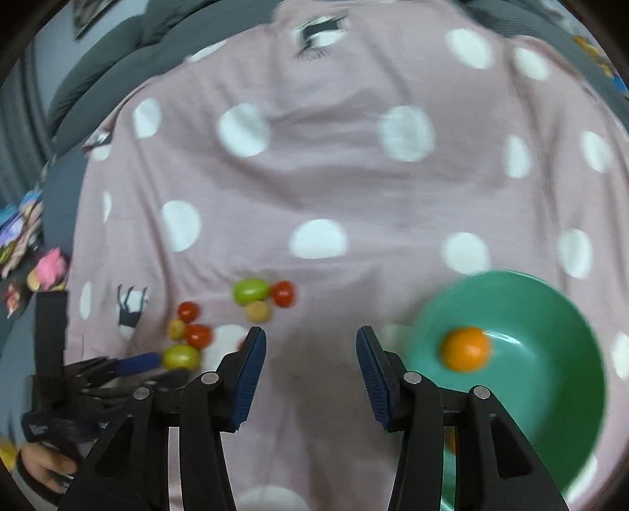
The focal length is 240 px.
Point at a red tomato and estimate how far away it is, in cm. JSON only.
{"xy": [282, 293], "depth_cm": 26.4}
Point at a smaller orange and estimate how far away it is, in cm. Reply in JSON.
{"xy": [466, 348], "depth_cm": 16.4}
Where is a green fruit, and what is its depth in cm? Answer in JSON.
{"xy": [250, 290], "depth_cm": 26.8}
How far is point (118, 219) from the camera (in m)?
0.28
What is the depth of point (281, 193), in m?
0.31
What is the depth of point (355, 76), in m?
0.22
